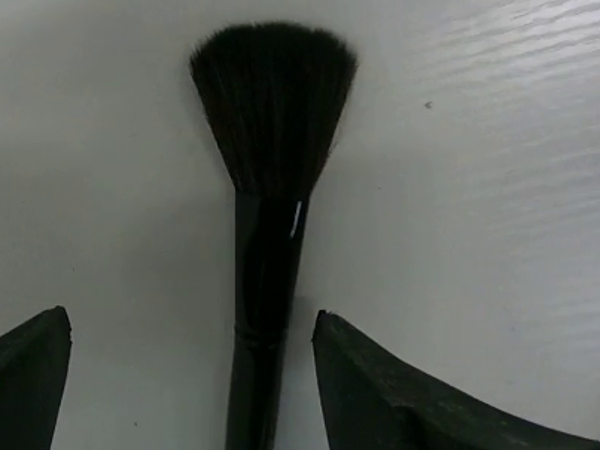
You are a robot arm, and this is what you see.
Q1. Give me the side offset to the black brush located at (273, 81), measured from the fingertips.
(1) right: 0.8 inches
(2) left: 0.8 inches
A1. (1)

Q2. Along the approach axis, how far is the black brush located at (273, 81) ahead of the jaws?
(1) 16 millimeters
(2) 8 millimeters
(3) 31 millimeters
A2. (3)

